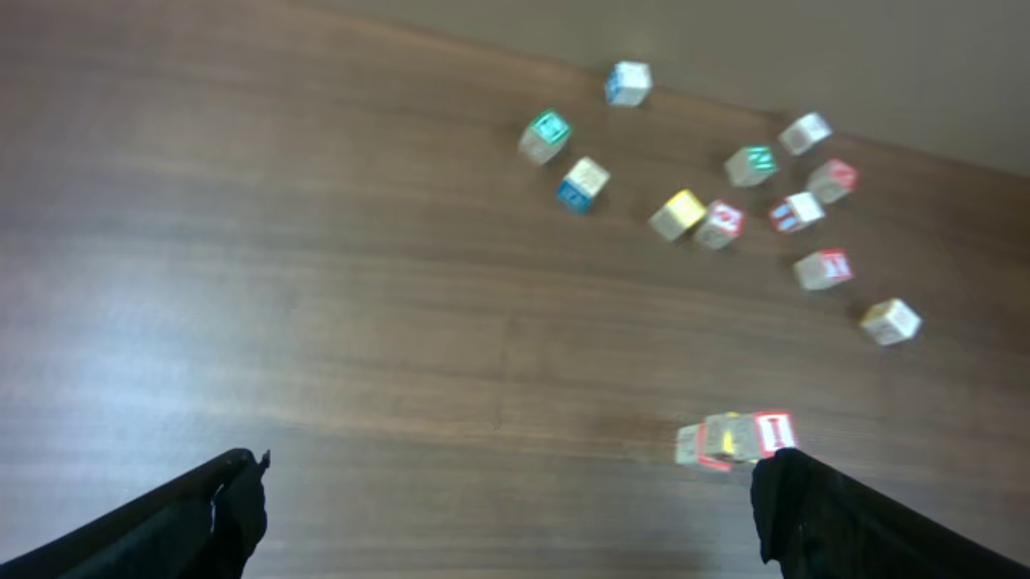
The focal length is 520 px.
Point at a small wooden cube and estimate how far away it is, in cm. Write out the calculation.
Pixel: (681, 211)
Edges: (658, 233), (696, 199)
Apparent size = sqrt((696 - 658)^2 + (233 - 199)^2) = 51 px
True size ≈ 4.6 cm
Distance = focal length * true size / apparent size = 520 * 4.6 / 51 = 46.9 cm
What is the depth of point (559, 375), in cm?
41.7
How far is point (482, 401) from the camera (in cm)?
39.5
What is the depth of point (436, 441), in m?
0.38
